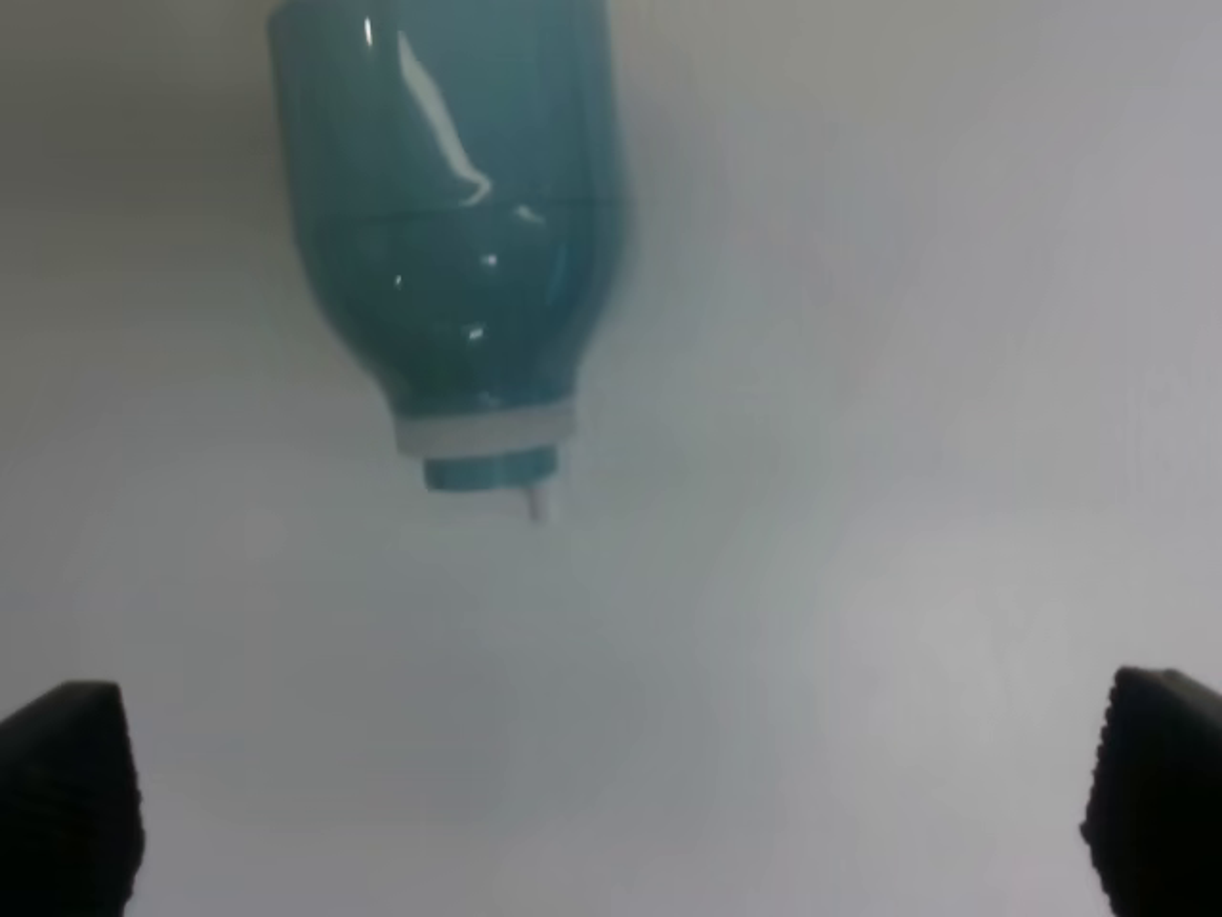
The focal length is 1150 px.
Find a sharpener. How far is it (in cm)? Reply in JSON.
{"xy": [461, 213], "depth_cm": 18.9}
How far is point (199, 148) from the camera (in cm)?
26.4
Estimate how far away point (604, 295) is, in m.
0.212
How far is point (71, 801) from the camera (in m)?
0.098
